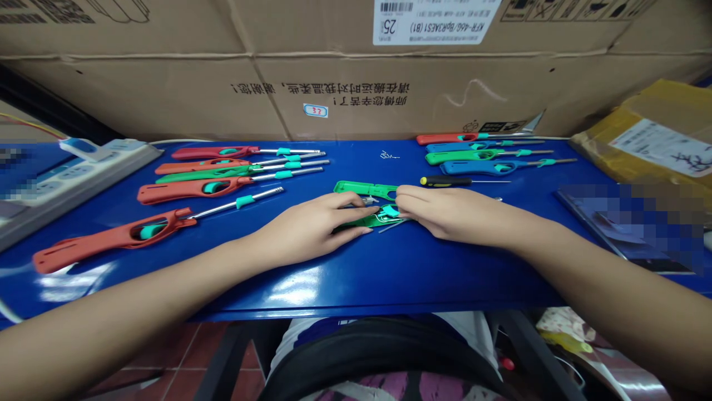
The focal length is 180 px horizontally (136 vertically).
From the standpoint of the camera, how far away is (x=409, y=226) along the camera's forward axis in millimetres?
241

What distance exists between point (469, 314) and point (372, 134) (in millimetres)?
512

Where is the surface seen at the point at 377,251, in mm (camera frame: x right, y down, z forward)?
(22, 92, 244)

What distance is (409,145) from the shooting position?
38.5 cm

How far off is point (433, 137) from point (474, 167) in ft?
0.419

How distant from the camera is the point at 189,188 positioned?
0.271m

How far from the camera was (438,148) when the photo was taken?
353mm

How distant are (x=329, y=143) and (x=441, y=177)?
0.256 metres

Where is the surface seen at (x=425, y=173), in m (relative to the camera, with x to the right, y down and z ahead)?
(0.117, -0.067, 0.331)

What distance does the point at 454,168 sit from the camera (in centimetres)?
30.8

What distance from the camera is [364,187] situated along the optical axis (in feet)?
0.965

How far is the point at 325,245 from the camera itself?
190 mm

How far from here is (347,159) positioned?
350 millimetres

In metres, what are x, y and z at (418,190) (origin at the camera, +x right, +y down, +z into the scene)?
(0.062, -0.014, 0.197)

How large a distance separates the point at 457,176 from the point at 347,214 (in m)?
0.210

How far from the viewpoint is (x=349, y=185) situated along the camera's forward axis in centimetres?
29.8
